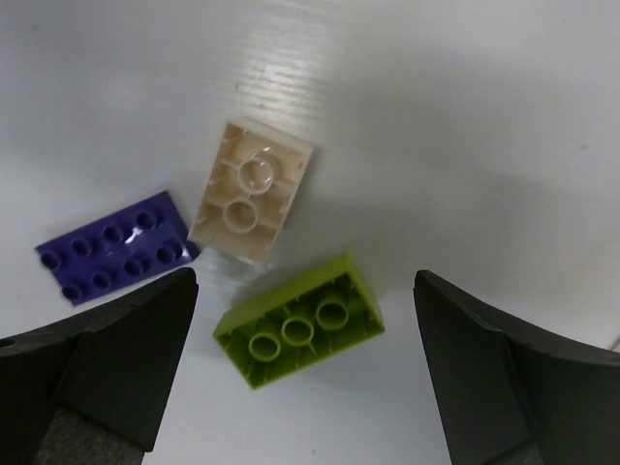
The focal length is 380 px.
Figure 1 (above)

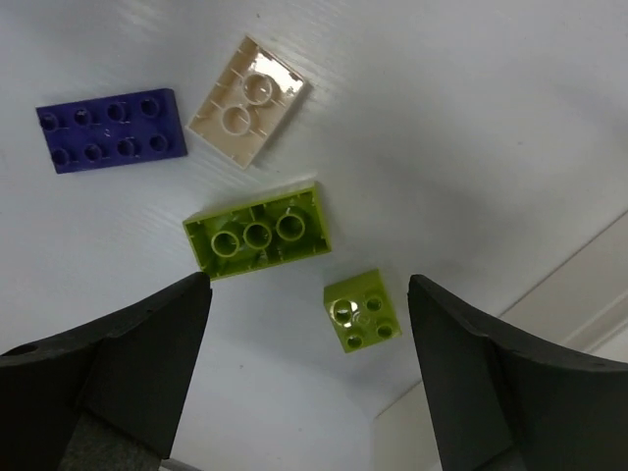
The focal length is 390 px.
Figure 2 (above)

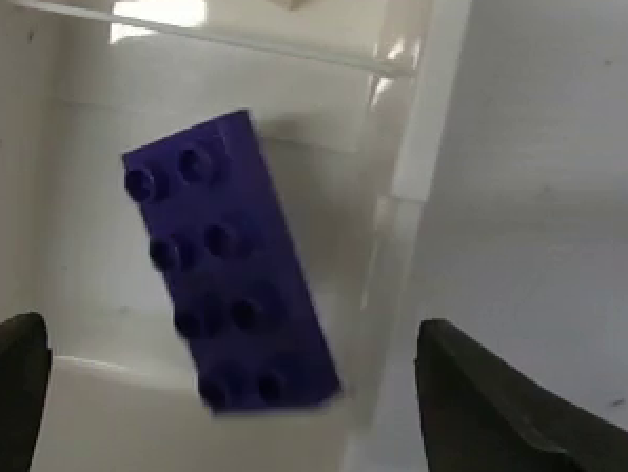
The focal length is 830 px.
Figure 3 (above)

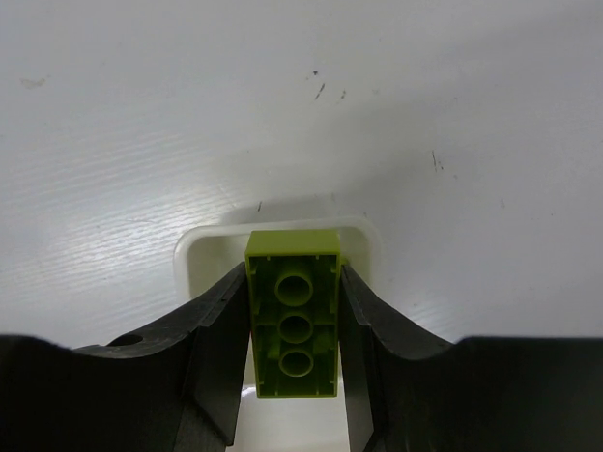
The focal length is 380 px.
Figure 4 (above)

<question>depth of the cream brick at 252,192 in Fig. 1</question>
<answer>approx. 0.138 metres</answer>
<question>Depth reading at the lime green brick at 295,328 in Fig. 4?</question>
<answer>approx. 0.140 metres</answer>
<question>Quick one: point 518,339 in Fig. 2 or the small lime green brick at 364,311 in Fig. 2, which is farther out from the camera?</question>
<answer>the small lime green brick at 364,311 in Fig. 2</answer>
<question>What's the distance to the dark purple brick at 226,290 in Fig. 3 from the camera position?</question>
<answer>approx. 0.165 metres</answer>
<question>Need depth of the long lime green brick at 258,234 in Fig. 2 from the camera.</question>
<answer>approx. 0.185 metres</answer>
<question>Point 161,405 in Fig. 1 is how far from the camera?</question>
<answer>approx. 0.118 metres</answer>
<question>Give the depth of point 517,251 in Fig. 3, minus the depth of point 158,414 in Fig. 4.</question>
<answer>0.157 metres</answer>
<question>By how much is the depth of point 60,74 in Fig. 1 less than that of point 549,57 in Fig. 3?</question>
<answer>0.062 metres</answer>
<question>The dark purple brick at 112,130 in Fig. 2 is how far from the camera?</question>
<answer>approx. 0.179 metres</answer>
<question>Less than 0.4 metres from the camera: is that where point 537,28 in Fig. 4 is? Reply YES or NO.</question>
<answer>YES</answer>
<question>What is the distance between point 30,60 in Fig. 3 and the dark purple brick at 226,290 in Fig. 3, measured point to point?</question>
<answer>approx. 0.077 metres</answer>
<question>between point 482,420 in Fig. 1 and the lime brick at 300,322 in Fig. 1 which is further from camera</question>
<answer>the lime brick at 300,322 in Fig. 1</answer>
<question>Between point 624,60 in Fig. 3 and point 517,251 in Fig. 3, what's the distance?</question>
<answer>approx. 0.054 metres</answer>
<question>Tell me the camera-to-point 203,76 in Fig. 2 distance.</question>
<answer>approx. 0.179 metres</answer>
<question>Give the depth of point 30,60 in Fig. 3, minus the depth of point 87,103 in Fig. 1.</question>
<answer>0.042 metres</answer>
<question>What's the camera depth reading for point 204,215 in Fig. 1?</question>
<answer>approx. 0.143 metres</answer>
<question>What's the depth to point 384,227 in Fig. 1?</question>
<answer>approx. 0.160 metres</answer>
